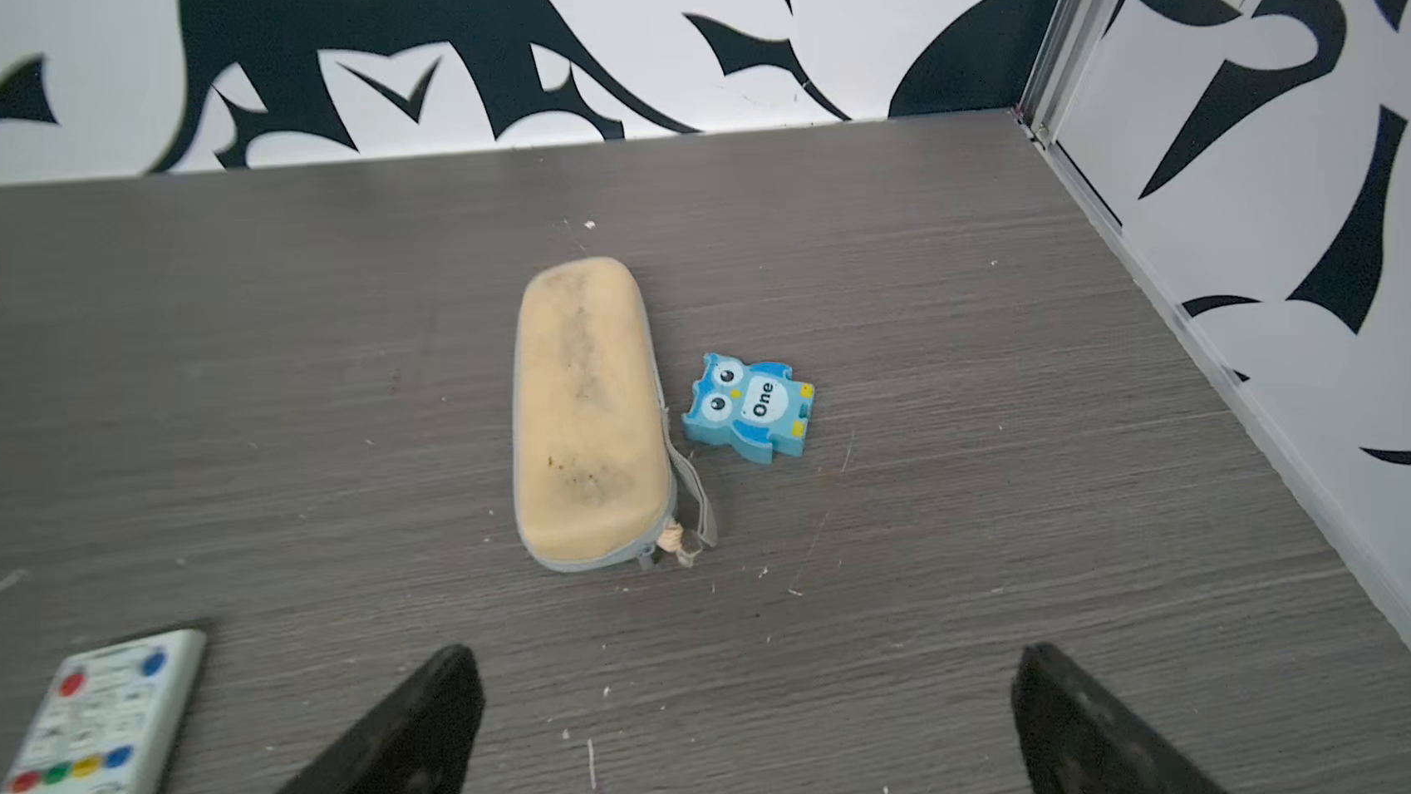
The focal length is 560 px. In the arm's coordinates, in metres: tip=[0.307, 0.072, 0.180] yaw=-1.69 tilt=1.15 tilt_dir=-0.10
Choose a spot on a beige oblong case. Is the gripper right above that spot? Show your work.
Beige oblong case: pixel (595, 454)
Going straight down, the gripper lands at: (761, 773)
Offset right in the picture ~ -0.077 m
Offset up in the picture ~ 0.116 m
Picture right, in the arm's axes = (cos(yaw), sin(yaw)) = (cos(-1.69), sin(-1.69)) = (-0.119, -0.993)
Picture up, in the arm's axes = (-sin(yaw), cos(yaw)) = (0.993, -0.119)
Move = offset right * picture right + offset up * picture up = -0.077 * (-0.119, -0.993) + 0.116 * (0.993, -0.119) = (0.124, 0.063) m
Target = tip + move = (0.307, 0.072) + (0.124, 0.063) = (0.431, 0.135) m
Length of the move = sqrt(0.124**2 + 0.063**2) = 0.139 m
Lined up (within 0.02 m)? 0.139 >= 0.02, so no
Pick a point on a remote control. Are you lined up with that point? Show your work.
Remote control: pixel (96, 748)
Going straight down, the gripper lands at: (761, 773)
Offset right in the picture ~ -0.272 m
Offset up in the picture ~ 0.009 m
Picture right, in the arm's axes = (cos(yaw), sin(yaw)) = (cos(-1.69), sin(-1.69)) = (-0.119, -0.993)
Picture up, in the arm's axes = (-sin(yaw), cos(yaw)) = (0.993, -0.119)
Move = offset right * picture right + offset up * picture up = -0.272 * (-0.119, -0.993) + 0.009 * (0.993, -0.119) = (0.041, 0.269) m
Target = tip + move = (0.307, 0.072) + (0.041, 0.269) = (0.348, 0.341) m
Length of the move = sqrt(0.041**2 + 0.269**2) = 0.272 m
Lined up (within 0.02 m)? 0.272 >= 0.02, so no
